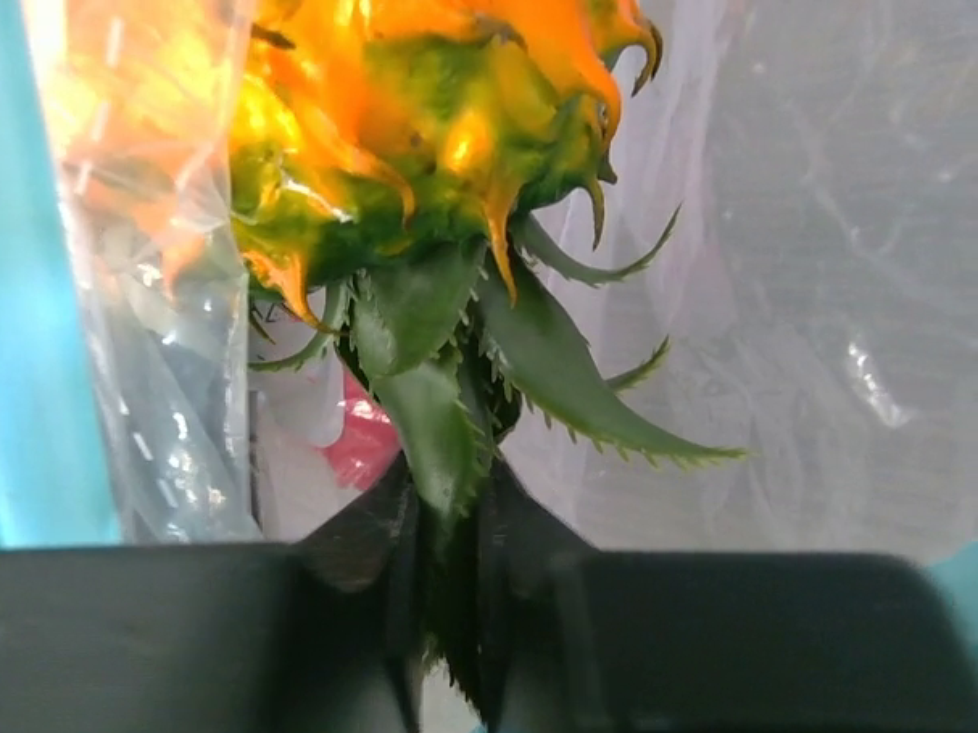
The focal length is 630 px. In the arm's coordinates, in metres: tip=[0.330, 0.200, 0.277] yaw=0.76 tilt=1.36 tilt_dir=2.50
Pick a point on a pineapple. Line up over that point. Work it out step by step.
Pineapple: pixel (416, 113)
Where the gripper would land: (750, 579)
Error right in the image: about 0.034 m (measured parallel to the ground, though from here the point appears left of the landing spot)
Error up in the image: about 0.043 m
Image right, in the arm's axes = (cos(yaw), sin(yaw)) = (cos(0.76), sin(0.76)) = (0.725, 0.689)
Image up, in the arm's axes = (-sin(yaw), cos(yaw)) = (-0.689, 0.725)
Move = error right * image right + error up * image up = 0.034 * (0.725, 0.689) + 0.043 * (-0.689, 0.725) = (-0.005, 0.055) m
Target = tip + move = (0.330, 0.200) + (-0.005, 0.055) = (0.325, 0.255) m
Distance to move = sqrt((-0.005)^2 + 0.055^2) = 0.055 m
Lined up before moving (within 0.02 m)? 0.055 >= 0.02, so no
